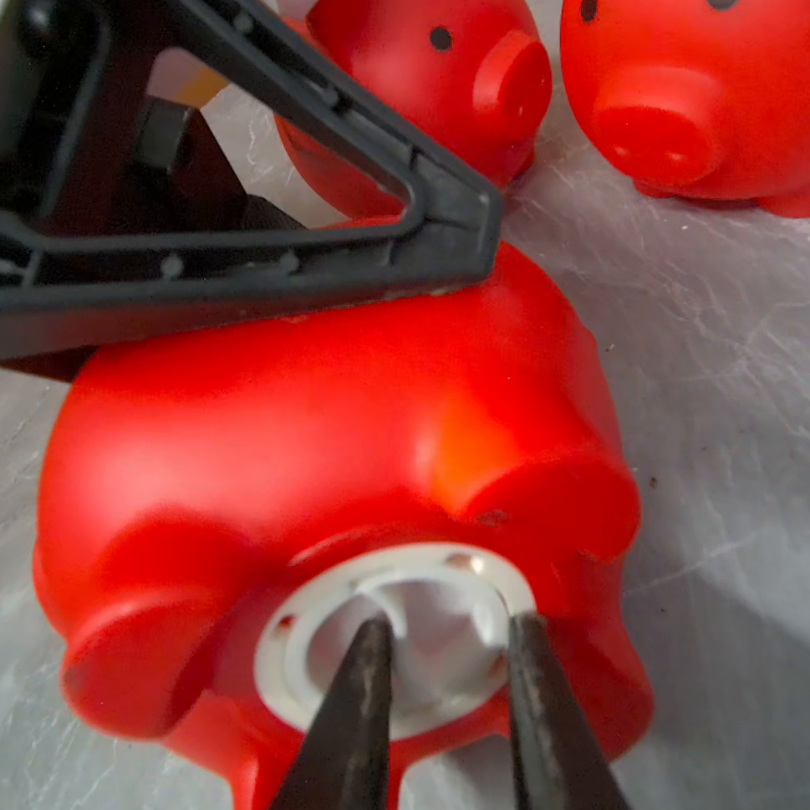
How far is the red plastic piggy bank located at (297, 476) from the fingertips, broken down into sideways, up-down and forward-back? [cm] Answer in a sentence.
Travel 2.1cm left, 3.9cm up and 0.5cm back.
